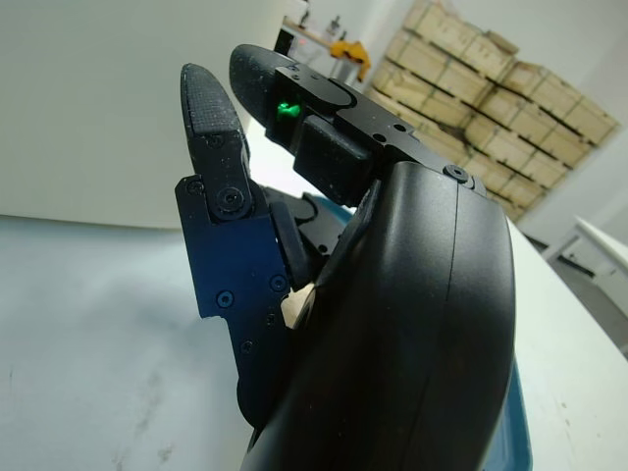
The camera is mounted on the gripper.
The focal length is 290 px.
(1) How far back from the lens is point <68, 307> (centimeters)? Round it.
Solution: approximately 15 cm
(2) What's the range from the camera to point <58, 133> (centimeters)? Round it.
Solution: approximately 15 cm
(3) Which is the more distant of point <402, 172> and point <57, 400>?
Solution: point <57, 400>
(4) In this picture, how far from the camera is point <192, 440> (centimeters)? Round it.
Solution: approximately 14 cm
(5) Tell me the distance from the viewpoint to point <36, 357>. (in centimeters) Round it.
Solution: approximately 13 cm
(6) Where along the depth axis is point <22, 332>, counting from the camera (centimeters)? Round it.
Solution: approximately 14 cm
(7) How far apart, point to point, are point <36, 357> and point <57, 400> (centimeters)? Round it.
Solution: approximately 2 cm
